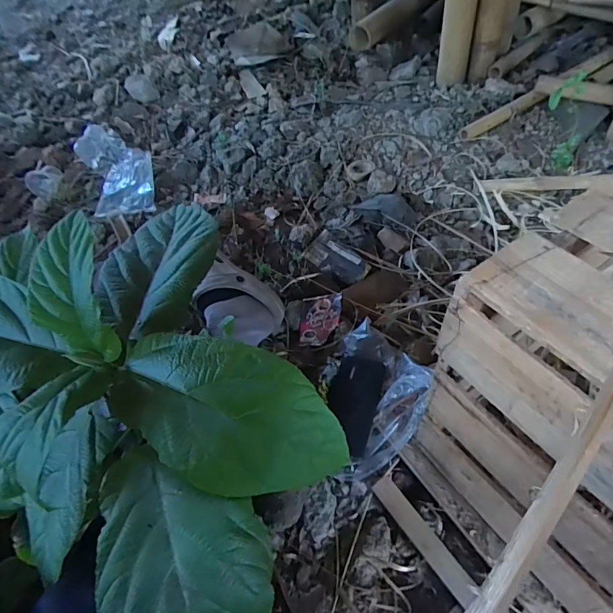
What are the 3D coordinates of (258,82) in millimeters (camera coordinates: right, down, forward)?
(-148, -689, 1272)

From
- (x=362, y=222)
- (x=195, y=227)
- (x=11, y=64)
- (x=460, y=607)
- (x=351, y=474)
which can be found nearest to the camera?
(x=195, y=227)

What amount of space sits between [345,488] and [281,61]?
127.0cm

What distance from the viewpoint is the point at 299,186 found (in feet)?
3.315

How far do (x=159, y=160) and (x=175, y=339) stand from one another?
2.848 ft

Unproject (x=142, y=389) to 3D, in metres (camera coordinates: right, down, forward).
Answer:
(-0.134, 0.068, 0.338)

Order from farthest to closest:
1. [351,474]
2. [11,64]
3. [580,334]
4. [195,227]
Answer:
[11,64] > [351,474] > [195,227] > [580,334]

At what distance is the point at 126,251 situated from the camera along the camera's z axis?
465 millimetres

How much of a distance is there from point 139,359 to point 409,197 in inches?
31.73

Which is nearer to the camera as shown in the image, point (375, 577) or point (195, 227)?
point (195, 227)

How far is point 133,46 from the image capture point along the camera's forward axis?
1436mm

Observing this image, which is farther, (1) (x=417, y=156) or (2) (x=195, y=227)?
(1) (x=417, y=156)

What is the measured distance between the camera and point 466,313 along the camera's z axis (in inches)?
14.57

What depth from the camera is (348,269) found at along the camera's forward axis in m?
0.860

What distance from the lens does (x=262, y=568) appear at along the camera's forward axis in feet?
1.099

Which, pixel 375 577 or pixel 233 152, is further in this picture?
pixel 233 152

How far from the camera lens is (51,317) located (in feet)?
1.070

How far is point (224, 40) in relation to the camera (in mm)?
1412

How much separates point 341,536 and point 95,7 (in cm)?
201.2

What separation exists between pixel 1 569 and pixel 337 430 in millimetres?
429

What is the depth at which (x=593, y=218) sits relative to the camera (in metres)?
0.385

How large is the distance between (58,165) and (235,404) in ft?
3.258

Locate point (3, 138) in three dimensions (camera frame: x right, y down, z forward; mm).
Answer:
(-758, -420, 1036)
